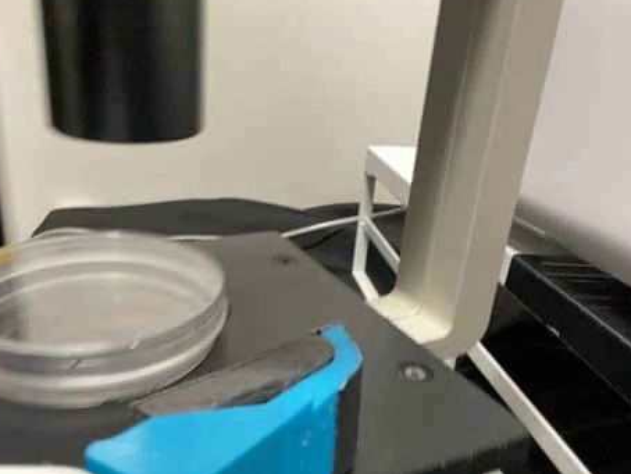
- Now find how far the spot at (300, 34) is from the spot at (332, 11). I need it in centimetres. Just the number.
= 4.8
- Which is at a greater distance from the camera, the spot at (615, 161) or the spot at (116, 74)?
= spot at (615, 161)
- Find the depth of the spot at (332, 11). I need it in centimetres. Just the number.
= 82.0
- Distance of the spot at (628, 319) from the lens? I need it in centimetres. Just the number.
= 31.8
- Checking: how far is the spot at (375, 41) from my camera right now? I need it in centimetres. Just the number.
= 84.6
- Let me know the depth of the spot at (300, 34). I need it in centimetres. Just the number.
= 82.1
